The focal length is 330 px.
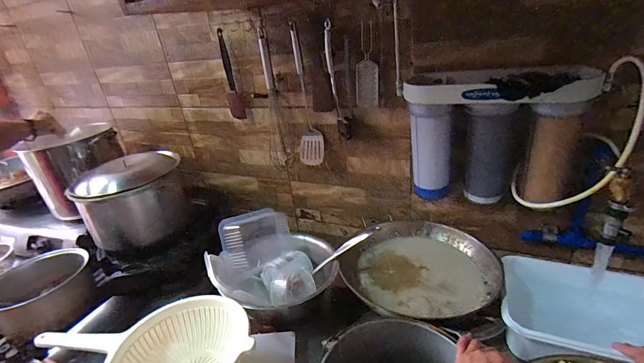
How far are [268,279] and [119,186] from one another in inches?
19.55

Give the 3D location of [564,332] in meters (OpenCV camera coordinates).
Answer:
(0.484, 0.300, 0.648)

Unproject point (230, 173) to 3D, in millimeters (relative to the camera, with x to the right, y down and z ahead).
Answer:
(-327, -29, 1162)

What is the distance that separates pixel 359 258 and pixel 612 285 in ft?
1.73

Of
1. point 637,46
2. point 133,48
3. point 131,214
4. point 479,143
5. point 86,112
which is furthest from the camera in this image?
point 86,112

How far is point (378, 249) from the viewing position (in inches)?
33.69

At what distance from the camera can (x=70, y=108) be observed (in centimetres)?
132.7

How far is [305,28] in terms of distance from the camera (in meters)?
0.78

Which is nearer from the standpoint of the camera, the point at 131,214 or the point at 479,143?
the point at 479,143

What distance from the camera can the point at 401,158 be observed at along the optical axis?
0.87 m

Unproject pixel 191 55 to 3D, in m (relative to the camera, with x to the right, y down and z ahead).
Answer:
(-0.395, -0.380, 0.984)

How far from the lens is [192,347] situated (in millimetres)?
589

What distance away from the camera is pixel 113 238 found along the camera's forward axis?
0.87m

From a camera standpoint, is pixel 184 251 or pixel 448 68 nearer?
pixel 448 68

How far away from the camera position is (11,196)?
49.09 inches

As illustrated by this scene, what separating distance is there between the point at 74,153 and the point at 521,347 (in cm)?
130.6

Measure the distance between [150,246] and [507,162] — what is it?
0.93m

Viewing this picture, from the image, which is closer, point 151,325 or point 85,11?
point 151,325

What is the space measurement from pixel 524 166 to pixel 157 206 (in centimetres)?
92.1

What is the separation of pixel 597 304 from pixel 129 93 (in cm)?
148.0

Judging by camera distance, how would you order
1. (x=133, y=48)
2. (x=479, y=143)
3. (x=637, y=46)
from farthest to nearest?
(x=133, y=48)
(x=479, y=143)
(x=637, y=46)

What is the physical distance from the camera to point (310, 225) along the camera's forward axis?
3.597 ft

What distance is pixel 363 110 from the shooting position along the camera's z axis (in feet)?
2.75
